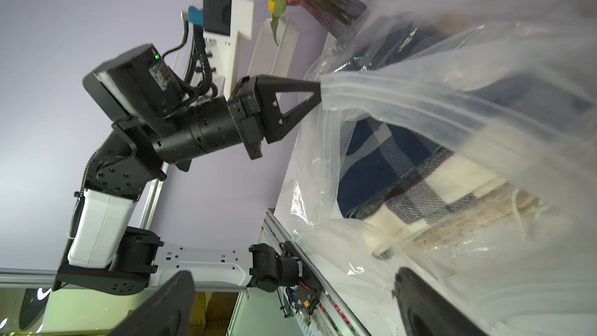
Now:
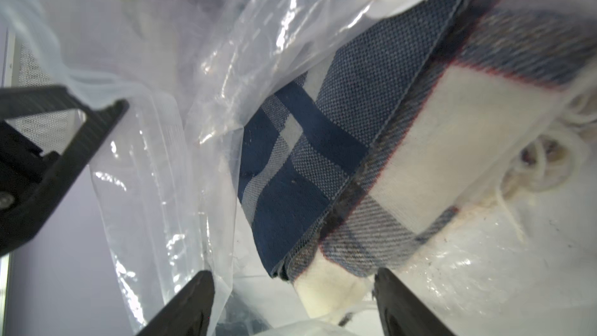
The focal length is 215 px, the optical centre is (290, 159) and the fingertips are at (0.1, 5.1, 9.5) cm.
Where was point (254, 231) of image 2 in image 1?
[339, 187]
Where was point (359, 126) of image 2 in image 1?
[428, 139]
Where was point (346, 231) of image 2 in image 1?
[404, 196]
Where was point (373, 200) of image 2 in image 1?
[426, 183]
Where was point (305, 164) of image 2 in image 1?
[389, 153]
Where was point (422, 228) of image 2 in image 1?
[451, 201]
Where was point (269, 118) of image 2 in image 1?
[369, 123]
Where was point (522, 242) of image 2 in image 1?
[525, 243]
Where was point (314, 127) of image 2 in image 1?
[400, 134]
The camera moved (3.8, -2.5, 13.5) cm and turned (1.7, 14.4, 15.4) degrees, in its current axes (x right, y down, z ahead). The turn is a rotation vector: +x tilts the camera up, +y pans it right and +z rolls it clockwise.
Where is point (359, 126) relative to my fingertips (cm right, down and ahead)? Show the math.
Match in image 1: (428, 139)
Lens distortion: small
With the camera's turn undone = (428, 139) rotated by (-1.7, -14.4, -15.4) degrees = (353, 122)
Shift in x = 353 − 359 = -6 px, too small to triangulate
Depth by eye ≈ 13.9 cm
Right of the camera = (x − centre x) × depth ÷ focal length = (359 − 290) × 13.9 ÷ 215 = 4.5 cm
Down from the camera = (y − centre y) × depth ÷ focal length = (126 − 159) × 13.9 ÷ 215 = -2.1 cm
Offset = (right, down, depth) − fingertips = (4.5, -2.1, 13.9) − (0.1, 5.1, 9.5) = (4.4, -7.2, 4.4) cm
Is that point where the fingertips would close? no
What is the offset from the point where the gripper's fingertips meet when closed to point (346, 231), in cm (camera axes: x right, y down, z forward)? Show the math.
Match in image 1: (404, 196)
Lens distortion: small
With the camera's turn undone = (404, 196) rotated by (-1.7, -14.4, -15.4) degrees = (348, 177)
Shift in y = 177 − 231 = -54 px
Pixels from centre = 177 − 159 = 18 px
Depth = (focal length × move down − pixels from centre × move ahead) ÷ shift = (215 × (-2.5) − 18 × 13.5) ÷ (-54) = (-537.5 − 243) ÷ (-54) = -780.5 ÷ (-54) = 14.5 cm
Right of the camera ≈ 3.8 cm
Down from the camera ≈ 4.5 cm
Offset = (right, down, depth) − fingertips = (3.8, 4.5, 14.5) − (0.1, 5.1, 9.5) = (3.7, -0.6, 5.0) cm
Is that point where the fingertips would close? no
